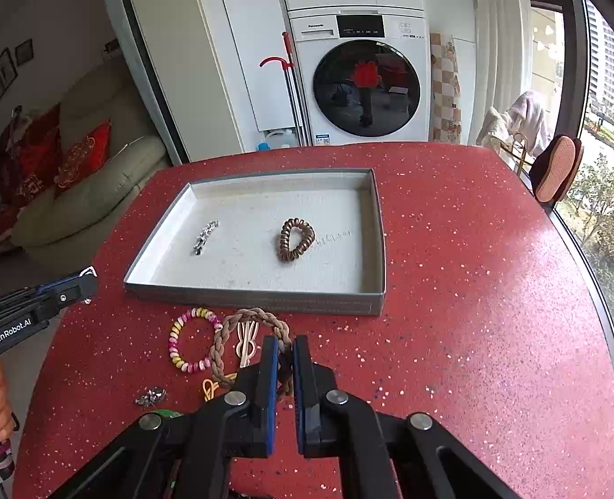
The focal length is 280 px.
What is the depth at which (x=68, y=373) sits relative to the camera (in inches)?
8.95

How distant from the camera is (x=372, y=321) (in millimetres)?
245

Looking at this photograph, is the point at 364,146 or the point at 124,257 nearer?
the point at 124,257

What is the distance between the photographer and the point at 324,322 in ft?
0.823

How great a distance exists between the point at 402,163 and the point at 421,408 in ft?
1.243

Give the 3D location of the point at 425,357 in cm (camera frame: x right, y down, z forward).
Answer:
(10.7, 9.1, 21.2)

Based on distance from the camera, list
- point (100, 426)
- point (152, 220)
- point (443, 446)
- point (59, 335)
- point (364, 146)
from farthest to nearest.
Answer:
point (364, 146) → point (152, 220) → point (59, 335) → point (100, 426) → point (443, 446)

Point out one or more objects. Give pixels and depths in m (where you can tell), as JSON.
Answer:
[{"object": "white-lined tray", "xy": [245, 294], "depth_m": 0.247}, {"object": "pink-yellow bead bracelet", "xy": [189, 341]}, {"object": "braided brown cord bracelet", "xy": [245, 318]}, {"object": "beige clip", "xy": [247, 343], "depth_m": 0.240}]

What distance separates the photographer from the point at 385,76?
1.028m

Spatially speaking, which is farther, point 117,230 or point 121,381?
point 117,230

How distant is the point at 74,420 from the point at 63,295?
0.622 ft

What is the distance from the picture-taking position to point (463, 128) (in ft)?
3.955

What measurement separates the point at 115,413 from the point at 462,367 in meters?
0.341

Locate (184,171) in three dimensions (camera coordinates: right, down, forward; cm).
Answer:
(-25.9, -17.4, 53.6)

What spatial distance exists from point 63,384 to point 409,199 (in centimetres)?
53.8

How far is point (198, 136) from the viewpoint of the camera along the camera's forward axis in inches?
40.27

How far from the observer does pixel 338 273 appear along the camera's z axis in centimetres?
28.5

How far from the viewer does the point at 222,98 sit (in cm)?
90.1
